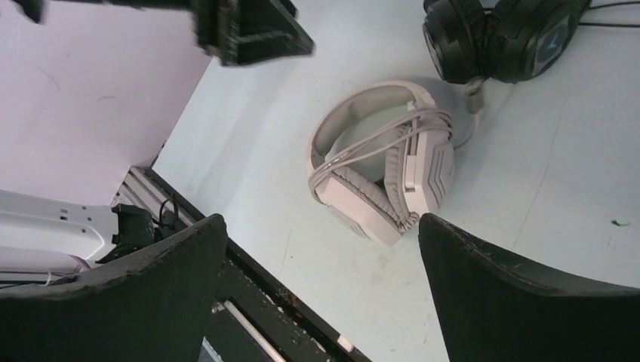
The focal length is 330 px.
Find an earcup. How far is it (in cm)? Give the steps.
Position in the image: (354, 181)
Edge pixels: (336, 168), (394, 210)
Size in the image = sqrt((394 - 336)**2 + (210 - 168)**2) = 72 px
Physical size ~ 7.6 cm
Distance = focal length * physical size / size in the image = 330 * 7.6 / 72 = 34.8 cm
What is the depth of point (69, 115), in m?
0.64
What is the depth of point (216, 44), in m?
0.25
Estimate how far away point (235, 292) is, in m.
0.50
